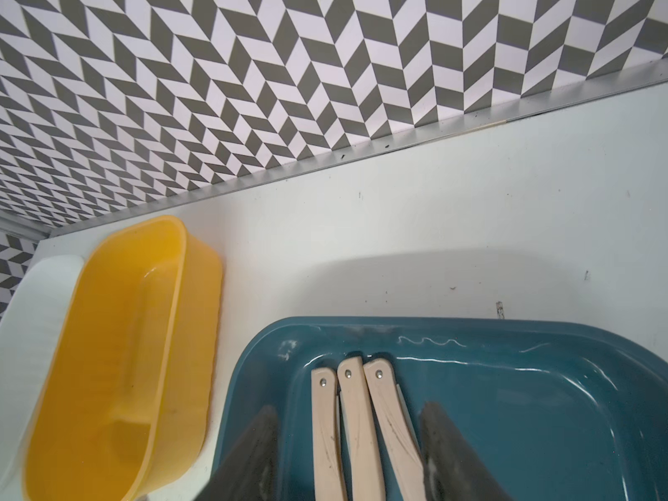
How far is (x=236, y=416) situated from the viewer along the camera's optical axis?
187 millimetres

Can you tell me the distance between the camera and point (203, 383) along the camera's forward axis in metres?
0.248

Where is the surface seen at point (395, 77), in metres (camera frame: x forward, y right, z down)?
(0.254, 0.053, -0.143)

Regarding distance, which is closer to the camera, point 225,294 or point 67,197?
point 225,294

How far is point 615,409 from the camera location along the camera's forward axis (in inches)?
6.37

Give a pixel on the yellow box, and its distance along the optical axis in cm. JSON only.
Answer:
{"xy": [210, 282], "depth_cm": 28.5}

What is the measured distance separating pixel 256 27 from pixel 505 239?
0.251 m

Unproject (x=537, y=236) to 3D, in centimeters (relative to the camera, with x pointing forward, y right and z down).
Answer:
(22.0, 15.2, -1.0)

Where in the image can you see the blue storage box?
[474, 323]

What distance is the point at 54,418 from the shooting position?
0.261 metres

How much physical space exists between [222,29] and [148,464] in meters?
0.317

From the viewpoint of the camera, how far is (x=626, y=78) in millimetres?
243

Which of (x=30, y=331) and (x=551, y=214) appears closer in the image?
(x=551, y=214)

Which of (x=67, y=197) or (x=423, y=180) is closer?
(x=423, y=180)

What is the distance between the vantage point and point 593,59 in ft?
0.772

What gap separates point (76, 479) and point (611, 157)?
0.523 meters

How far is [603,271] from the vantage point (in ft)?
0.647

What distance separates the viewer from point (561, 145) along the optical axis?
23.8 cm

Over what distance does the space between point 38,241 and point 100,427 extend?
50.1cm
